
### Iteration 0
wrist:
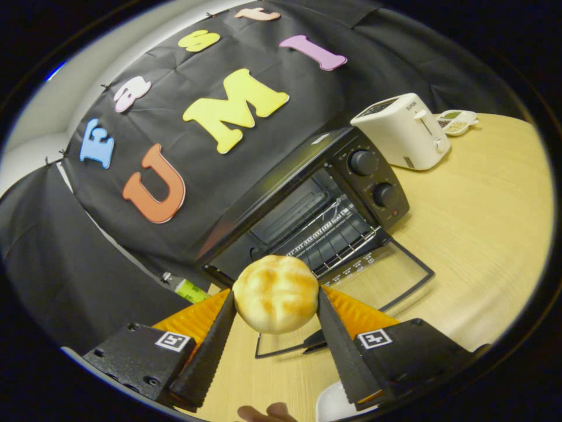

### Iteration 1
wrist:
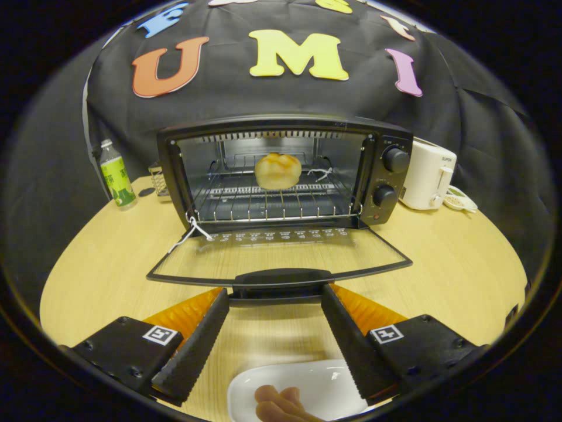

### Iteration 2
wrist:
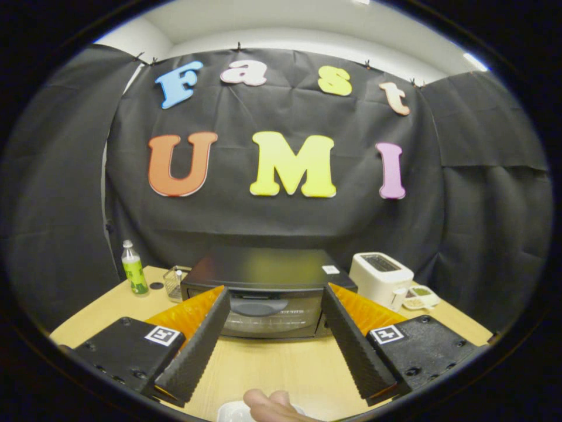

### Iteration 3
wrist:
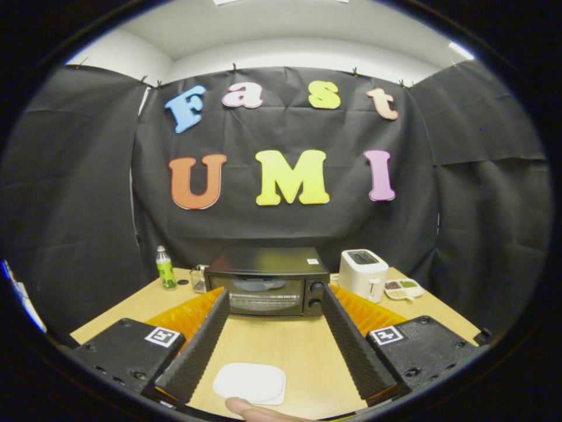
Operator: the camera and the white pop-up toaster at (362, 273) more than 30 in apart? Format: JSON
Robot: {"result": false}
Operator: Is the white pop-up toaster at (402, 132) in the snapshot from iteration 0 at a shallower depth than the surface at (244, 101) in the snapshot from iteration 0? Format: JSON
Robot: {"result": true}
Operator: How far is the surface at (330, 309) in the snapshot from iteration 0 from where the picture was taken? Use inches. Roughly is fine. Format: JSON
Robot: {"result_in": 4}
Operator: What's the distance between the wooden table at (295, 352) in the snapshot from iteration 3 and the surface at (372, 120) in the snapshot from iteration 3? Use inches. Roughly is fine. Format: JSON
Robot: {"result_in": 48}
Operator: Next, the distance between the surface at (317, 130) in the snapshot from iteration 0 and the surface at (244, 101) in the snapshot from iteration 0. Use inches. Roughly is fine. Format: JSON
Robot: {"result_in": 10}
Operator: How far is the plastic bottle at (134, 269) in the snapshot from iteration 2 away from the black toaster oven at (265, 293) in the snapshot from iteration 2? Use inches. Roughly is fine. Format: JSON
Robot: {"result_in": 15}
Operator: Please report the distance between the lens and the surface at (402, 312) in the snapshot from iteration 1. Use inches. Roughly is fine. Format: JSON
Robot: {"result_in": 6}
